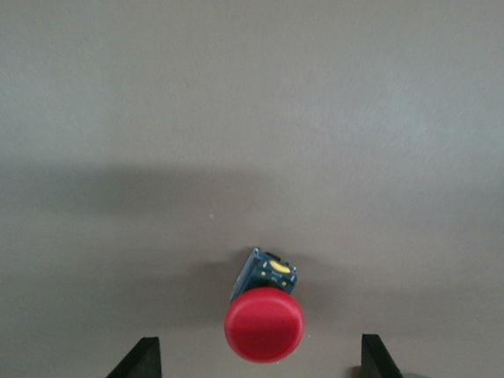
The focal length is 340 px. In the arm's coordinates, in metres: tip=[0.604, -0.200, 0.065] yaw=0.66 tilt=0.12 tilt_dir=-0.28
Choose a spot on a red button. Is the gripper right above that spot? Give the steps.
Red button: at (265, 321)
Where the gripper would land: (262, 343)
Gap right in the image ≈ 0.001 m
Gap up in the image ≈ 0.013 m
Image right, in the arm's axes = (cos(yaw), sin(yaw)) = (cos(0.66), sin(0.66)) = (0.790, 0.613)
Image up, in the arm's axes = (-sin(yaw), cos(yaw)) = (-0.613, 0.790)
Move = gap right × image right + gap up × image up = 0.001 × (0.790, 0.613) + 0.013 × (-0.613, 0.790) = (-0.007, 0.011) m
New position = tip + move = (0.604, -0.200) + (-0.007, 0.011) = (0.597, -0.189) m
Distance to move = √((-0.007)² + 0.011²) = 0.013 m
Lined up (within 0.02 m)? 0.013 < 0.02, so yes
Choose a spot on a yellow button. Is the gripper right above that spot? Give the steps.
Yellow button: at (276, 265)
Where the gripper would land: (262, 343)
Gap right in the image ≈ 0.009 m
Gap up in the image ≈ 0.026 m
Image right, in the arm's axes = (cos(yaw), sin(yaw)) = (cos(0.66), sin(0.66)) = (0.790, 0.613)
Image up, in the arm's axes = (-sin(yaw), cos(yaw)) = (-0.613, 0.790)
Move = gap right × image right + gap up × image up = 0.009 × (0.790, 0.613) + 0.026 × (-0.613, 0.790) = (-0.009, 0.026) m
New position = tip + move = (0.604, -0.200) + (-0.009, 0.026) = (0.595, -0.174) m
Distance to move = √((-0.009)² + 0.026²) = 0.028 m
Lined up (within 0.02 m)? 0.028 ≥ 0.02, so no
